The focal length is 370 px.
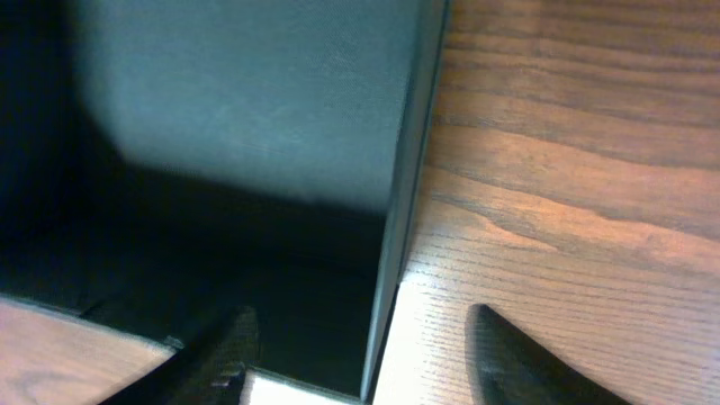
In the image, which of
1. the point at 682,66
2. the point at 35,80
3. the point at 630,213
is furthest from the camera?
the point at 35,80

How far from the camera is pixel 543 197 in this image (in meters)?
0.164

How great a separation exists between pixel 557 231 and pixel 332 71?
12.6 cm

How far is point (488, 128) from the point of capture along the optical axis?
0.525 feet

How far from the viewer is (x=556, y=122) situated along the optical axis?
15.3 centimetres

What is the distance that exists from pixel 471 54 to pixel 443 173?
53 millimetres

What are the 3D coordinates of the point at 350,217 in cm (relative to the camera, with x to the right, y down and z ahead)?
(-0.3, 0.8, 18.2)

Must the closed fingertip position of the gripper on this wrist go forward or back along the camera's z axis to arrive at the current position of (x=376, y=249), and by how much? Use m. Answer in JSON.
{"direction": "forward", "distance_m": 0.089}

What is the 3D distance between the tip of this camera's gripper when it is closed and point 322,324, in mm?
71

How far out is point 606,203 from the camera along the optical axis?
159mm

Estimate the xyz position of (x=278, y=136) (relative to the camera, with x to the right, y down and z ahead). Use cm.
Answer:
(-3.8, -3.1, 17.9)

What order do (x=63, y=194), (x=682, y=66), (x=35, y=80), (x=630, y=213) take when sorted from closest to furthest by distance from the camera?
(x=682, y=66) < (x=630, y=213) < (x=35, y=80) < (x=63, y=194)

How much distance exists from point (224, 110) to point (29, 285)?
4.74 inches

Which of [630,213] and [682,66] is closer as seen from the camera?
[682,66]

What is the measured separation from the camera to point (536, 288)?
0.178 m

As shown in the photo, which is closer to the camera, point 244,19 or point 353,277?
point 244,19

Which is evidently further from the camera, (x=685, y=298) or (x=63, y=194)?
(x=63, y=194)

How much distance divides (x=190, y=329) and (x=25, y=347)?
0.248 meters

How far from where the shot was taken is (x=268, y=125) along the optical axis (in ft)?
0.585

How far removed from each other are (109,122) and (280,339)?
0.151 meters

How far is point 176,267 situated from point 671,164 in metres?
0.230

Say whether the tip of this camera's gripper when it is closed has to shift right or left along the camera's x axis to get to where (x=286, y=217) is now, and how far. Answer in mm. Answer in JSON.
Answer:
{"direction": "left", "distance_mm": 37}

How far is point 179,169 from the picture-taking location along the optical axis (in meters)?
0.198

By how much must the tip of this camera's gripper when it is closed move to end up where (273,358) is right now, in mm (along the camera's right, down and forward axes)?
(-33, 28, 49)

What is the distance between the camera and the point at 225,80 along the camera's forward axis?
0.177 metres

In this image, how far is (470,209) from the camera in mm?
174

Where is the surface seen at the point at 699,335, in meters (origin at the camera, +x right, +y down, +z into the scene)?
(0.159, 0.063, 0.168)
